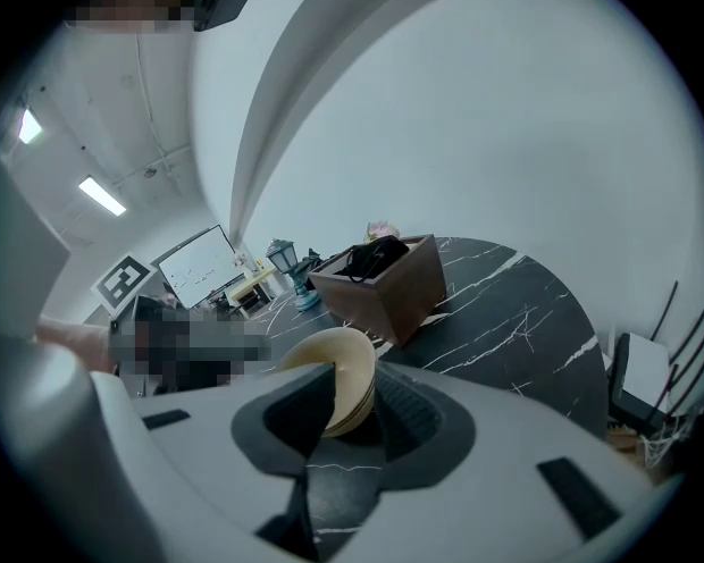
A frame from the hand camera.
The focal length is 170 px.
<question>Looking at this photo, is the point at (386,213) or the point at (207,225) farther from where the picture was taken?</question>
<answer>the point at (207,225)</answer>
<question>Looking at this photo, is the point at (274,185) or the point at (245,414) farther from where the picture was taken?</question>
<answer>the point at (274,185)</answer>
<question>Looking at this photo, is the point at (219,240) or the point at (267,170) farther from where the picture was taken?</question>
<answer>the point at (219,240)</answer>
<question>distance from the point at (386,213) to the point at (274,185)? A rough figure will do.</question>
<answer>31 in</answer>
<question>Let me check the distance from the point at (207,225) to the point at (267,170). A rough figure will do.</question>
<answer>98 in</answer>
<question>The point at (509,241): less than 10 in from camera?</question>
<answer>no</answer>
